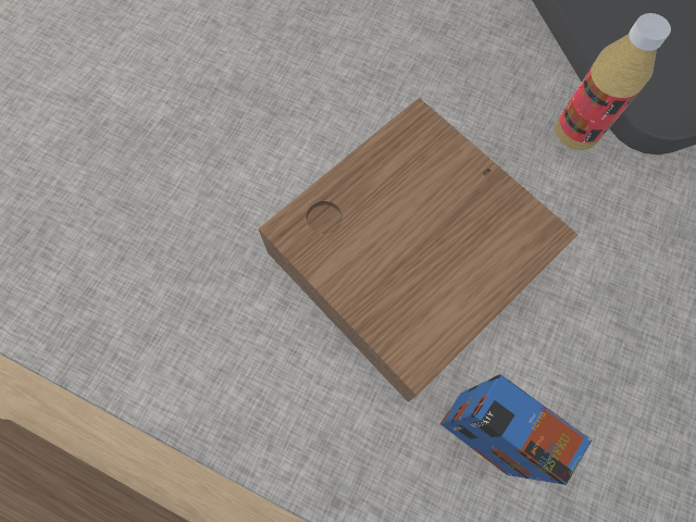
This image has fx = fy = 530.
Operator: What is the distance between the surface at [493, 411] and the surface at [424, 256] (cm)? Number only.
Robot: 16.6
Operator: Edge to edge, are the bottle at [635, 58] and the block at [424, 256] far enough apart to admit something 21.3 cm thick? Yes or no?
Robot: no
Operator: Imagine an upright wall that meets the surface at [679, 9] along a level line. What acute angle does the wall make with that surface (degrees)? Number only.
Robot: 90
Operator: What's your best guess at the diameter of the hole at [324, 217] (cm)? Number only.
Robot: 3.5
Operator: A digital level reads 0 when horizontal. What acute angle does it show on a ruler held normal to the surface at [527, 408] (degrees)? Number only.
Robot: 90
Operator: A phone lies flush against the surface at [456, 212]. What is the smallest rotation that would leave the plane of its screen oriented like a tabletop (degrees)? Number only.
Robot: 0
